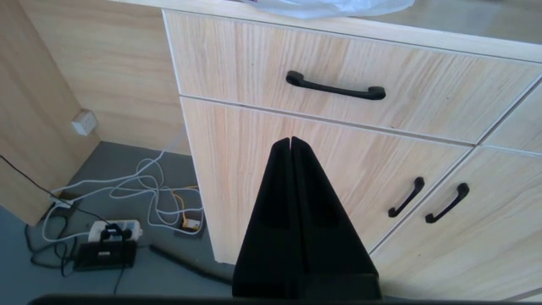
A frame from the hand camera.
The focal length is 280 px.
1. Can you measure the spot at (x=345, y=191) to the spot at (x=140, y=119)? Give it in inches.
My estimate is 38.7 inches.
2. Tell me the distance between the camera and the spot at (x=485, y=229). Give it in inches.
The depth is 21.5 inches.
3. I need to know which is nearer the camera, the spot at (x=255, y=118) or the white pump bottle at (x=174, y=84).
I don't see a white pump bottle.
